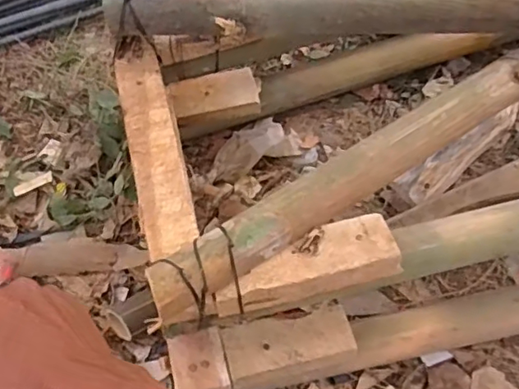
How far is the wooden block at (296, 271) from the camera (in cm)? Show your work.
Opposite edges: (215, 295), (394, 239)
Real size ≈ 18.2 cm
Size in pixels = √((394 - 215)² + (295 - 239)²) = 188 px
Focal length ≈ 570 px
Distance from the camera = focal length · real size / size in pixels = 570 · 18.2 / 188 = 55.2 cm
